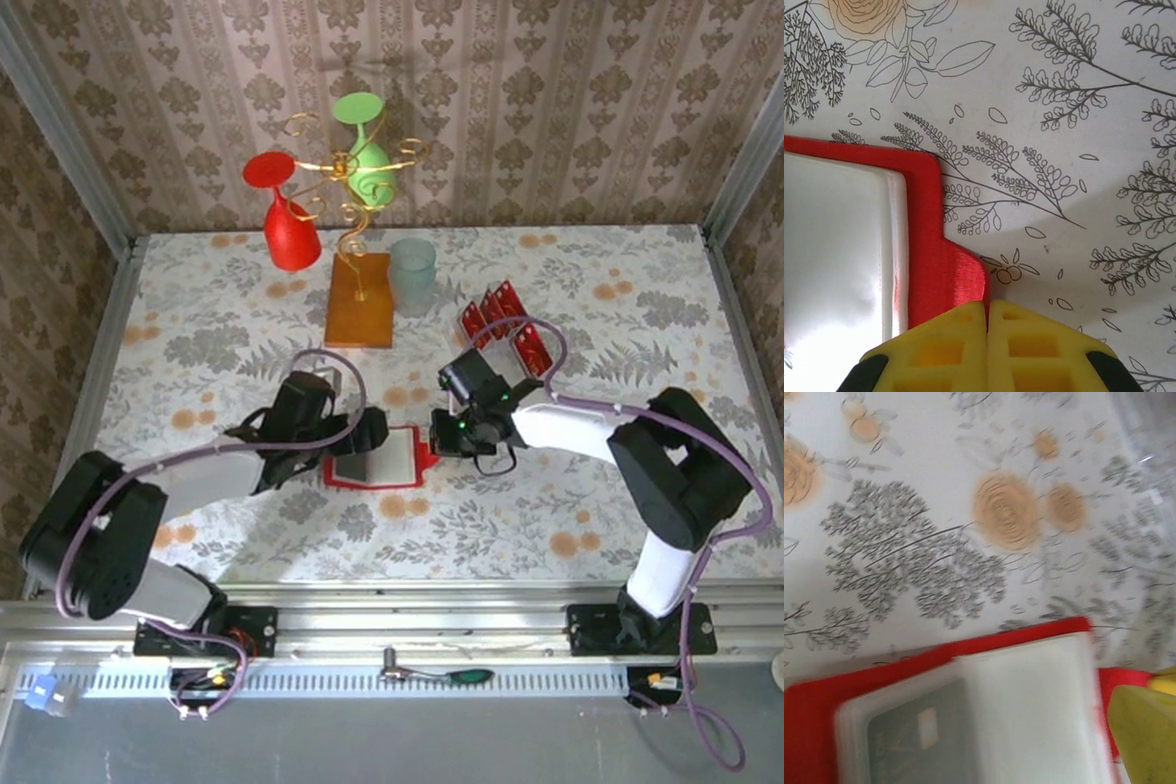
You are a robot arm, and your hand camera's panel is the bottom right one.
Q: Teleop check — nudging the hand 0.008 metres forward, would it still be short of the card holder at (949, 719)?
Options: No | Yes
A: Yes
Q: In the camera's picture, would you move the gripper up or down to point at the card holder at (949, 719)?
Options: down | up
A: down
